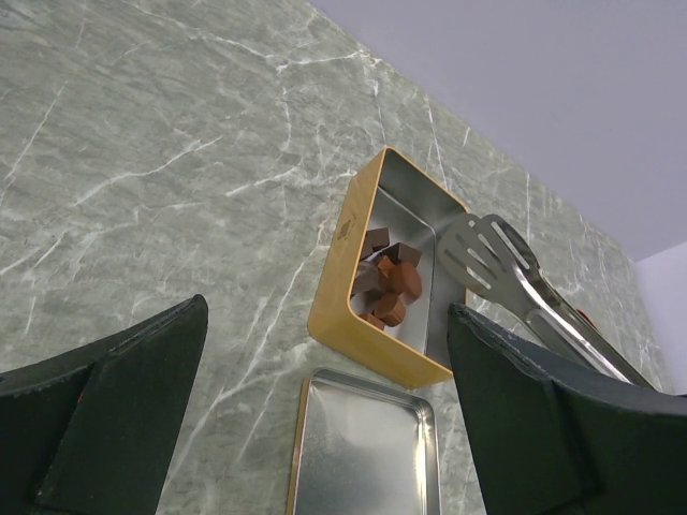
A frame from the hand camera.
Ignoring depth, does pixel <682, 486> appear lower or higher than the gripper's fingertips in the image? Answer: Lower.
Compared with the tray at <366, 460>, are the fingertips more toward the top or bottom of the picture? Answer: Top.
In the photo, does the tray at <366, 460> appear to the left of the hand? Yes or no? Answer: No.
